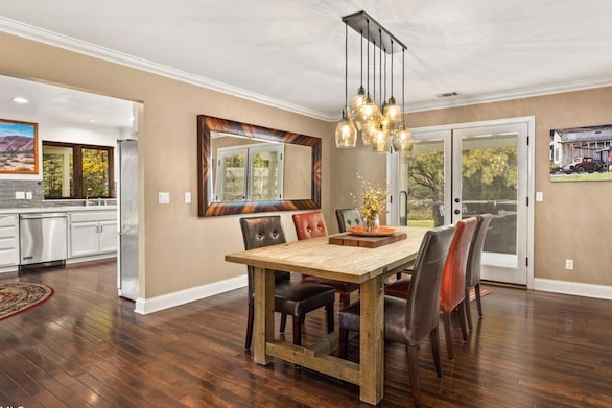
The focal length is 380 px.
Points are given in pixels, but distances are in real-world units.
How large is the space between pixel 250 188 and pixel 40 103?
323 cm

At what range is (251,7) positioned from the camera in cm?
263

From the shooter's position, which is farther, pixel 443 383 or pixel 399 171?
pixel 399 171

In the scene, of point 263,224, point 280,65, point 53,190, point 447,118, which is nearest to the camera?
point 263,224

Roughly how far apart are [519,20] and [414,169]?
9.21ft

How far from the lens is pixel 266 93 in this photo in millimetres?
4841

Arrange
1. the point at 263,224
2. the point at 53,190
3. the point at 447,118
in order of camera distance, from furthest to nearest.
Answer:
the point at 53,190
the point at 447,118
the point at 263,224

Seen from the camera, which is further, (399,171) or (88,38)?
(399,171)

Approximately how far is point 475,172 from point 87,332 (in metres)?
4.66

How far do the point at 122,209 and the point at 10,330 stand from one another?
1.53m

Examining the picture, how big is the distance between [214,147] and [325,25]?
208cm

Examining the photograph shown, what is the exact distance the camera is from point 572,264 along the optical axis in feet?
14.3

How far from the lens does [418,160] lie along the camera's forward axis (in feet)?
17.7

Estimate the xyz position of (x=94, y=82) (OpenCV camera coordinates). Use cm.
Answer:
(-185, -106, 339)

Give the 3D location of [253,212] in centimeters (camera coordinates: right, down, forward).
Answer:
(-68, 11, 496)

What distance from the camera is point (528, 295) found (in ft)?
14.1

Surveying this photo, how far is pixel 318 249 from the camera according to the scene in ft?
8.92

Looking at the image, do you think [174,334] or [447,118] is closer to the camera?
[174,334]

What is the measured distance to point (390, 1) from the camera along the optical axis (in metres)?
2.50

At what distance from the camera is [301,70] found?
395 cm

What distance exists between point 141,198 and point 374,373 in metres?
2.82

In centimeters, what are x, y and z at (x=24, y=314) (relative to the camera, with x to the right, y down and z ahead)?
(-274, 108, 375)

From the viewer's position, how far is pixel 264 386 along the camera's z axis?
233 centimetres
